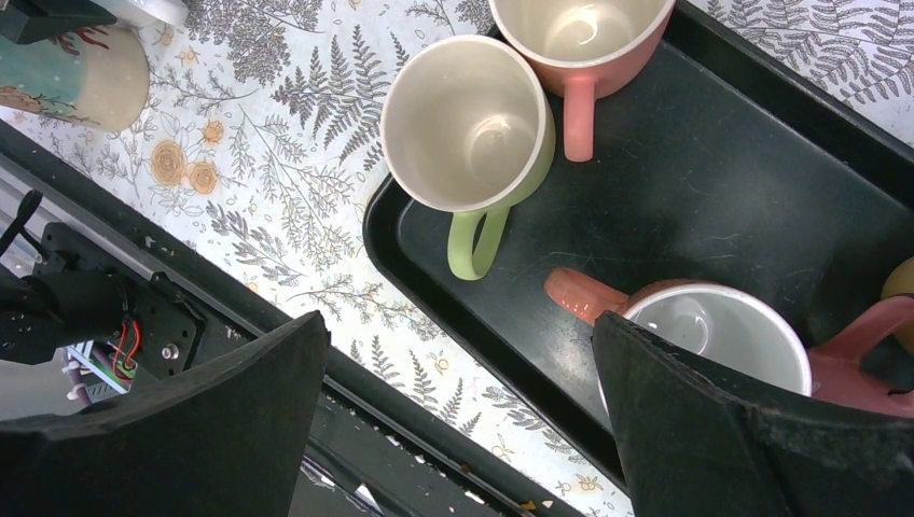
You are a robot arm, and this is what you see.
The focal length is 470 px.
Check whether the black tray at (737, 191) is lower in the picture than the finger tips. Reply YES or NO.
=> NO.
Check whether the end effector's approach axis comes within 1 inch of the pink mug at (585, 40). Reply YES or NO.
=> NO
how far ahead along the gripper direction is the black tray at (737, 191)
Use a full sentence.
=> The forward offset of the black tray at (737, 191) from the gripper's fingertips along the gripper's pointing direction is 12.9 centimeters.
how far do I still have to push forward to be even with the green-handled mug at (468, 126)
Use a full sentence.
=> Measured along the approach axis, the fingertips are short of the green-handled mug at (468, 126) by 18.4 centimeters.
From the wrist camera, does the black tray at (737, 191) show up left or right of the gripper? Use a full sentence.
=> With the gripper as reference, the black tray at (737, 191) sits to the right.
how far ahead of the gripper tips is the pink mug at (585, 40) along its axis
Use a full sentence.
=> The forward offset of the pink mug at (585, 40) from the gripper's fingertips along the gripper's pointing direction is 21.0 centimeters.
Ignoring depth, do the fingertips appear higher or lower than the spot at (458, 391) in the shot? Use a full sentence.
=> The fingertips are higher in the shot.
